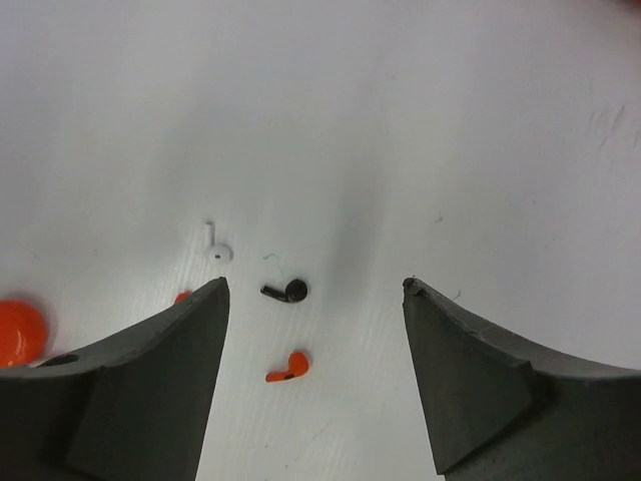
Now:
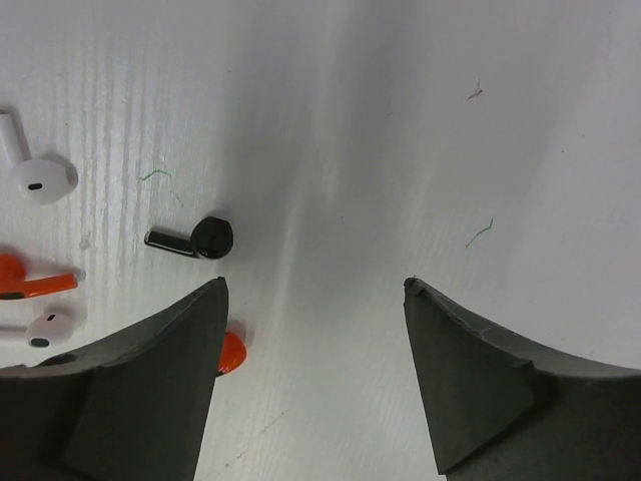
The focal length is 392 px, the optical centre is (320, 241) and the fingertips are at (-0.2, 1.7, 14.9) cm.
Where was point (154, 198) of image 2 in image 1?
[268, 268]
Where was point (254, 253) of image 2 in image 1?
[318, 301]
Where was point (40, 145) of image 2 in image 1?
[220, 240]
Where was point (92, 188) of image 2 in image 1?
[239, 261]
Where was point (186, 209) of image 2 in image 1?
[284, 275]
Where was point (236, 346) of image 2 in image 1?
[302, 363]
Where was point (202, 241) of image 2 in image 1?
[290, 292]
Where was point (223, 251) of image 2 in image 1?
[300, 298]
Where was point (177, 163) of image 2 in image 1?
[282, 251]
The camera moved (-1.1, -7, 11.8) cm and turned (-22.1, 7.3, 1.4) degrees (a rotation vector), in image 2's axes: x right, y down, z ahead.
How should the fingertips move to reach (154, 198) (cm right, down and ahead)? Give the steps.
In image 1: (268, 268)
Lens distortion: small
With the camera's turn undone = (268, 268) rotated by (22.1, -7.3, -1.4) degrees = (210, 113)
Disparity in y = 113 - 198 = -85 px
Pixels from centre = 113 - 241 = -128 px
Depth = (focal length * move down - pixels from centre * move ahead) / disparity = (392 * (-7) - (-128) * 11.8) / (-85) = (-2744 - (-1510.4)) / (-85) = -1233.6 / (-85) = 14.5 cm
Right of the camera = (x - centre x) * depth / focal length = (154 - 320) * 14.5 / 392 = -6.1 cm
Down from the camera = (y - centre y) * depth / focal length = (198 - 241) * 14.5 / 392 = -1.6 cm
From the fingertips = (right, down, depth) - fingertips = (-6.1, -1.6, 14.5) - (-0.2, 1.7, 14.9) = (-5.9, -3.3, -0.4) cm
Would closing now pinch that exact spot? no
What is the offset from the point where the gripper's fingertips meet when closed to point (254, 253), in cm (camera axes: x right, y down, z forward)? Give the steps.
In image 1: (318, 301)
Lens distortion: small
With the camera's turn undone = (318, 301) rotated by (22.1, -7.3, -1.4) degrees = (266, 148)
Disparity in y = 148 - 253 = -105 px
Pixels from centre = 148 - 241 = -93 px
Depth = (focal length * move down - pixels from centre * move ahead) / disparity = (392 * (-7) - (-93) * 11.8) / (-105) = (-2744 - (-1097.4)) / (-105) = -1646.6 / (-105) = 15.7 cm
Right of the camera = (x - centre x) * depth / focal length = (254 - 320) * 15.7 / 392 = -2.6 cm
Down from the camera = (y - centre y) * depth / focal length = (253 - 241) * 15.7 / 392 = 0.5 cm
From the fingertips = (right, down, depth) - fingertips = (-2.6, 0.5, 15.7) - (-0.2, 1.7, 14.9) = (-2.4, -1.2, 0.8) cm
Would closing now pinch that exact spot? maybe
